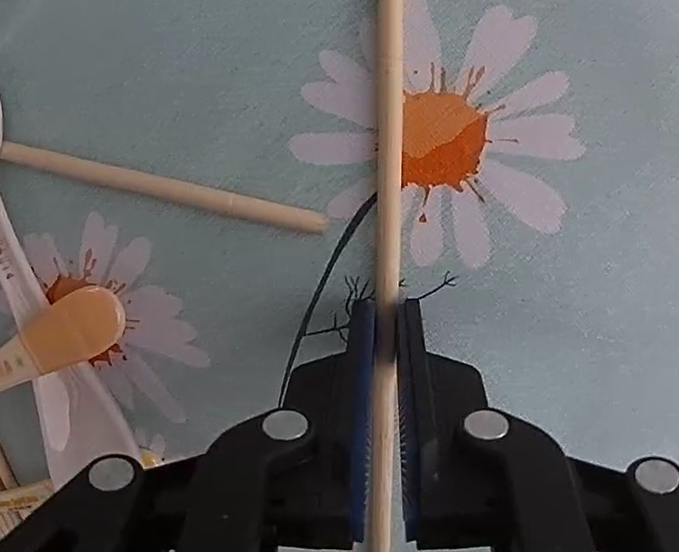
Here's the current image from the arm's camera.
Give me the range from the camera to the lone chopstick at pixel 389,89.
4.5 in
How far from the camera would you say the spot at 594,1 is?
4.0 in
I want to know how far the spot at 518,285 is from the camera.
5.0 in
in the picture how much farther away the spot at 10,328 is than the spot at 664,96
1.7 in
